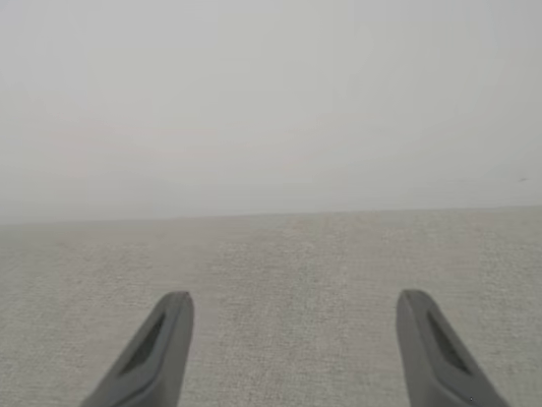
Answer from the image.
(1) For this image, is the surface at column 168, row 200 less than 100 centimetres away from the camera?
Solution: yes
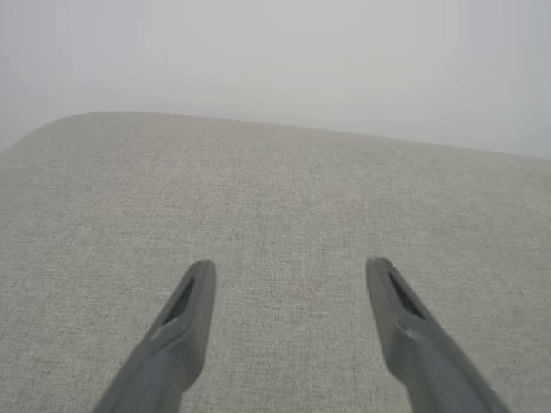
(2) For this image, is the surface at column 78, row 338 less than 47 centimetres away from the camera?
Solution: yes
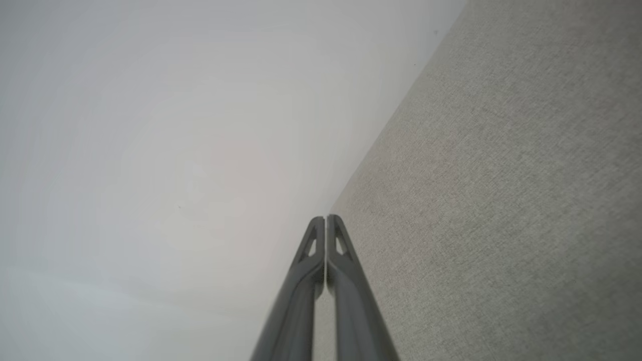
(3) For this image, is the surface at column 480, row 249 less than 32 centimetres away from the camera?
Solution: yes
